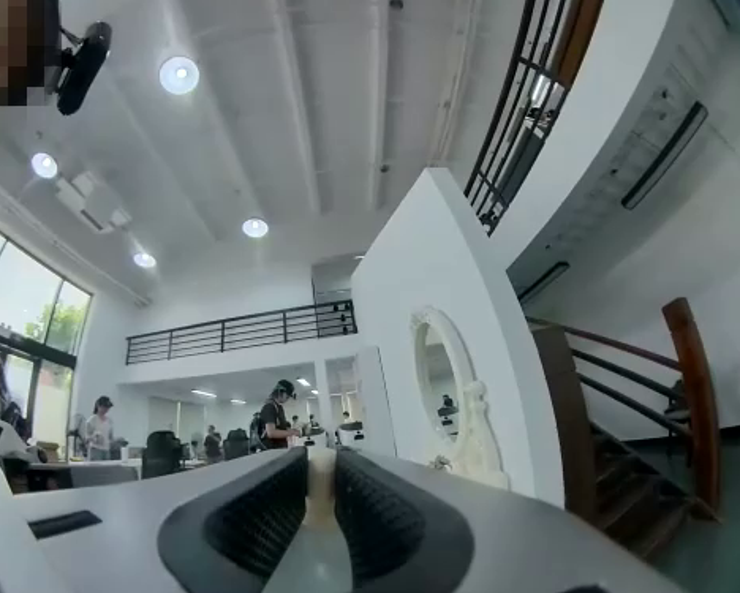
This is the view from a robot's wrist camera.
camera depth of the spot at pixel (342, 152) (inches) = 197.2
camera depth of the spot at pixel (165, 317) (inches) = 182.1
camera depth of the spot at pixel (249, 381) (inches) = 192.8
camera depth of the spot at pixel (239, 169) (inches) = 170.5
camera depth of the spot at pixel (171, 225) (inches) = 185.5
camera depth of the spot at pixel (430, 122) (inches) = 187.2
